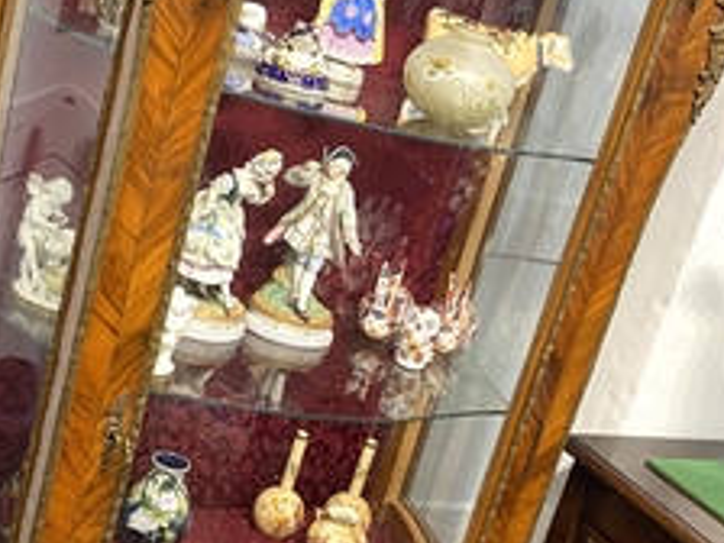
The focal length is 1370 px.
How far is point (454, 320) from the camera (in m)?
1.968
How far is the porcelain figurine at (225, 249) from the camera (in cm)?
172.8
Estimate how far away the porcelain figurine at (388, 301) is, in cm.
195.0
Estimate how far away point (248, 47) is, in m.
1.615
